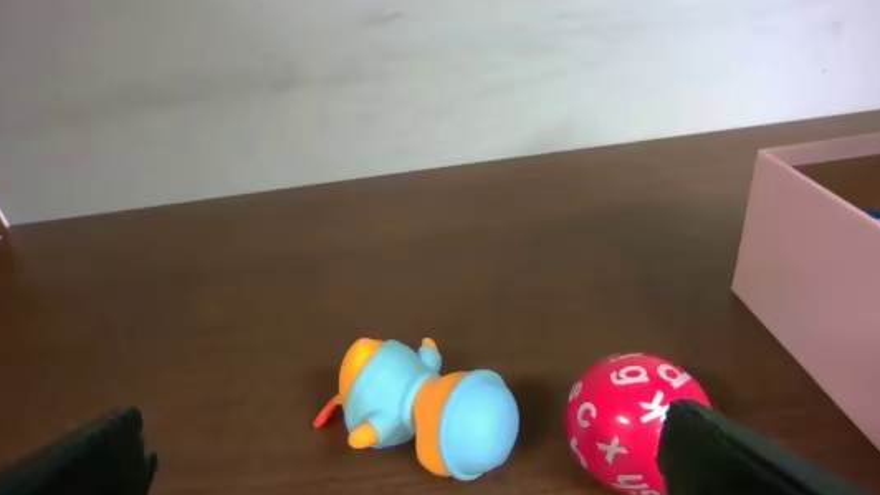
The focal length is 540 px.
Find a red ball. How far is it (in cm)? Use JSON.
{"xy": [624, 394], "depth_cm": 23.3}
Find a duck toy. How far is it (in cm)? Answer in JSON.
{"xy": [454, 411], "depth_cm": 25.5}
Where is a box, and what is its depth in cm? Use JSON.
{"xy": [836, 278], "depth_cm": 26.0}
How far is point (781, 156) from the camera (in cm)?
31.3
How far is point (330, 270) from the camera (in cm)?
46.6
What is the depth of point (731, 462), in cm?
7.5
